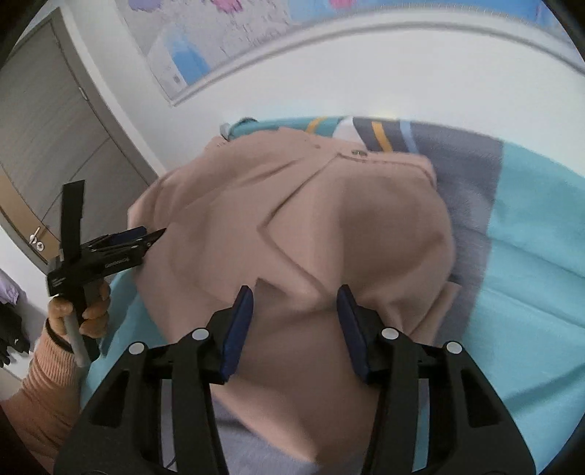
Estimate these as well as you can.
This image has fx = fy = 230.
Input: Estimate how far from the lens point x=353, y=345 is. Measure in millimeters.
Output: 81
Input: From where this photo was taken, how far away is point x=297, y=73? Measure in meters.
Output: 0.199
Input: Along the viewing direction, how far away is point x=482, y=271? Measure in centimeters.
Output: 10.9
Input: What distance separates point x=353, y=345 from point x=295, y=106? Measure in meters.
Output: 0.260
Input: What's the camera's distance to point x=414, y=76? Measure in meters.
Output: 0.130
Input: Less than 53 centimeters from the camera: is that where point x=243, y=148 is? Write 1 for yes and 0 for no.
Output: 1
